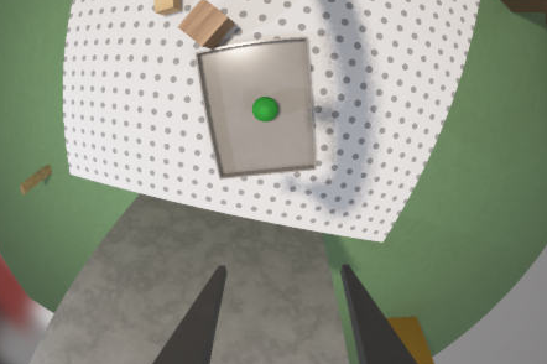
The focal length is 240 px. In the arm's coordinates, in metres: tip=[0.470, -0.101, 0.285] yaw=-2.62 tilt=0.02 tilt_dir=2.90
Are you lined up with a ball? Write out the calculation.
Ball: at (265, 109)
Spot straight below the gripper: (279, 137)
Gap right in the picture ≈ -0.021 m
Gap up in the picture ≈ 0.055 m
Picture right, in the arm's axes = (cos(yaw), sin(yaw)) = (cos(-2.62), sin(-2.62)) = (-0.867, -0.498)
Picture up, in the arm's axes = (-sin(yaw), cos(yaw)) = (0.498, -0.867)
Move = gap right × picture right + gap up × picture up = -0.021 × (-0.867, -0.498) + 0.055 × (0.498, -0.867) = (0.046, -0.037) m
New position = tip + move = (0.470, -0.101) + (0.046, -0.037) = (0.516, -0.138) m
Length of the move = √(0.046² + (-0.037)²) = 0.059 m
Lined up (within 0.02 m)? 0.059 ≥ 0.02, so no
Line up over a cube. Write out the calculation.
Cube: at (167, 1)
Spot straight below the gripper: (279, 137)
Gap right in the picture ≈ -0.163 m
Gap up in the picture ≈ 0.240 m
Picture right, in the arm's axes = (cos(yaw), sin(yaw)) = (cos(-2.62), sin(-2.62)) = (-0.867, -0.498)
Picture up, in the arm's axes = (-sin(yaw), cos(yaw)) = (0.498, -0.867)
Move = gap right × picture right + gap up × picture up = -0.163 × (-0.867, -0.498) + 0.240 × (0.498, -0.867) = (0.261, -0.127) m
New position = tip + move = (0.470, -0.101) + (0.261, -0.127) = (0.731, -0.228) m
Length of the move = √(0.261² + (-0.127)²) = 0.290 m
Lined up before the move (within 0.02 m)? 0.290 ≥ 0.02, so no
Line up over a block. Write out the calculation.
Block: at (206, 24)
Spot straight below the gripper: (279, 137)
Gap right in the picture ≈ -0.095 m
Gap up in the picture ≈ 0.185 m
Picture right, in the arm's axes = (cos(yaw), sin(yaw)) = (cos(-2.62), sin(-2.62)) = (-0.867, -0.498)
Picture up, in the arm's axes = (-sin(yaw), cos(yaw)) = (0.498, -0.867)
Move = gap right × picture right + gap up × picture up = -0.095 × (-0.867, -0.498) + 0.185 × (0.498, -0.867) = (0.174, -0.113) m
New position = tip + move = (0.470, -0.101) + (0.174, -0.113) = (0.644, -0.214) m
Length of the move = √(0.174² + (-0.113)²) = 0.207 m
Lined up before the move (within 0.02 m)? 0.207 ≥ 0.02, so no
